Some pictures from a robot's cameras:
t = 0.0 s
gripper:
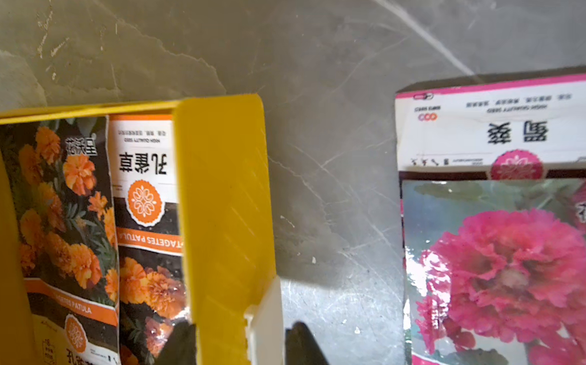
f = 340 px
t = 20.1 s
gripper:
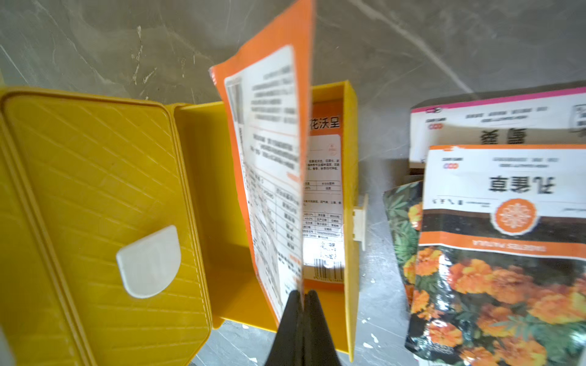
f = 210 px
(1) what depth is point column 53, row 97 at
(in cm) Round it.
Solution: ~9 centimetres
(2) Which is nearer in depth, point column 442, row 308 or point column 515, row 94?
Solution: Point column 515, row 94
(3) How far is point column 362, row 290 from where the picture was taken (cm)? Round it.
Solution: ~21 centimetres
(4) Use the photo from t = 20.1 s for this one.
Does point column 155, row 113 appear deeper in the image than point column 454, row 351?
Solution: No
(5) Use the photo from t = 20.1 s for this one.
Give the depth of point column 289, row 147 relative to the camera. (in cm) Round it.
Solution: ~8 centimetres
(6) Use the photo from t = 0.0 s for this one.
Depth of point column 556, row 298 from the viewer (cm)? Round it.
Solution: ~21 centimetres
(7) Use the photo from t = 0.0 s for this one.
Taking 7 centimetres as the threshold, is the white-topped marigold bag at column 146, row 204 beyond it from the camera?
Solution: Yes
